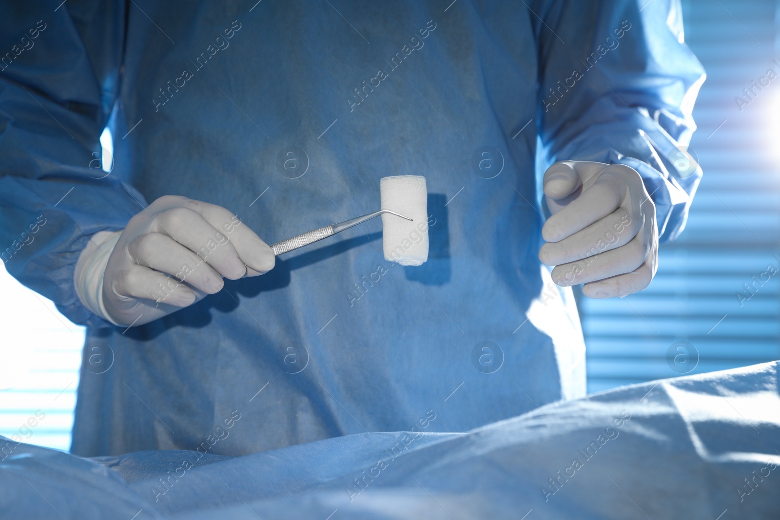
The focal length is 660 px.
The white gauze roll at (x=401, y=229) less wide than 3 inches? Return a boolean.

True

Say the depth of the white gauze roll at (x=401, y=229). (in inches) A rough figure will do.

19

